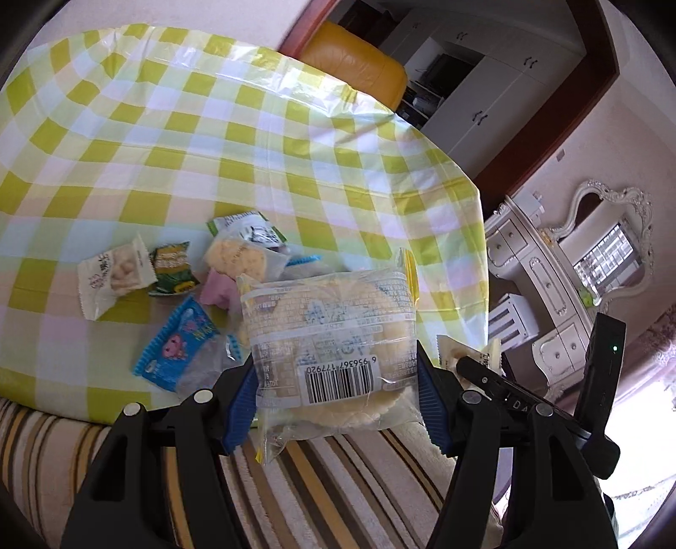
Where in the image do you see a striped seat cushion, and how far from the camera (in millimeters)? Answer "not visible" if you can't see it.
(296,486), 126 millimeters
